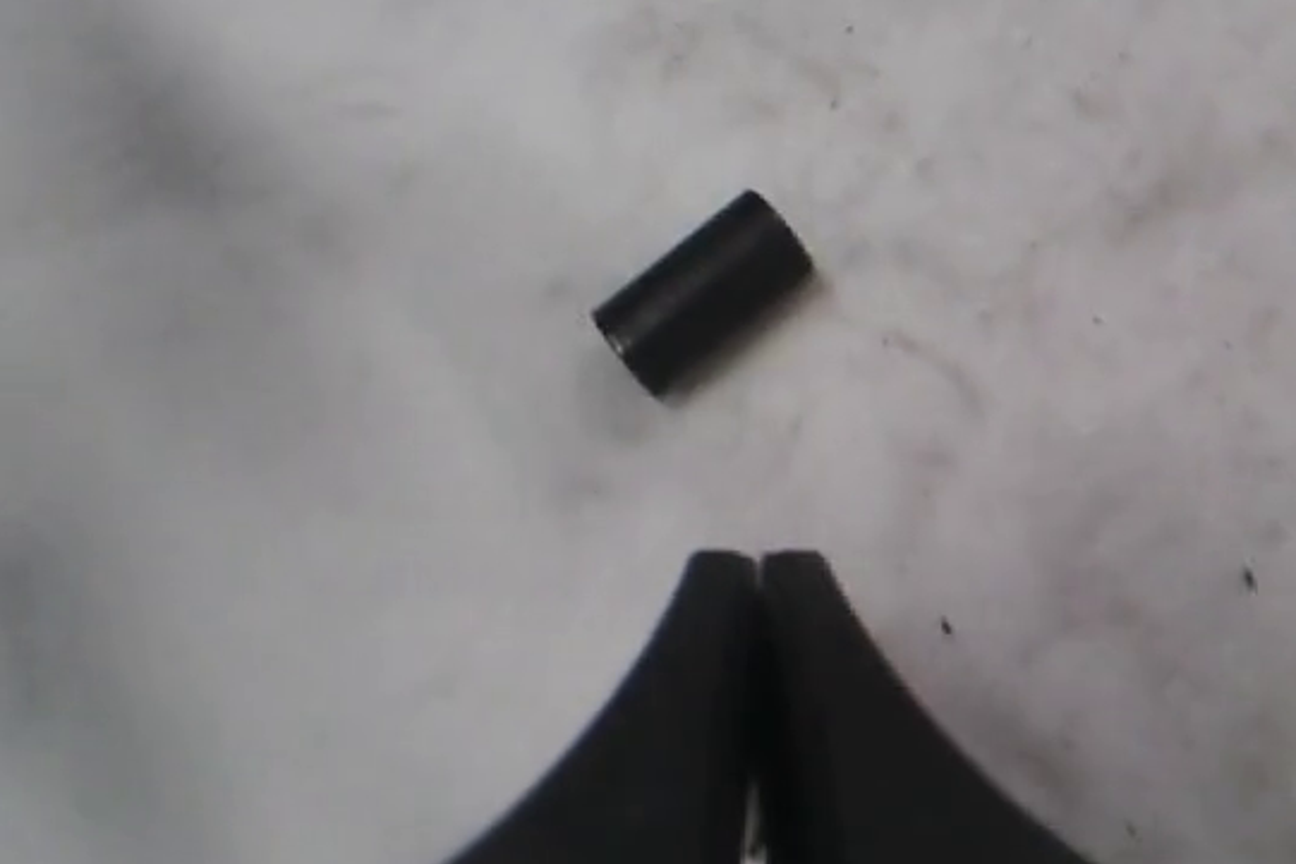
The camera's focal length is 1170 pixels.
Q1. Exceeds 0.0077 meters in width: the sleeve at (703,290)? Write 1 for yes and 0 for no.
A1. 1

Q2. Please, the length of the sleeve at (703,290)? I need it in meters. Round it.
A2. 0.03 meters.

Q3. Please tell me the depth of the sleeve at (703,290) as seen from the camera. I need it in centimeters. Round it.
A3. 19 centimeters.

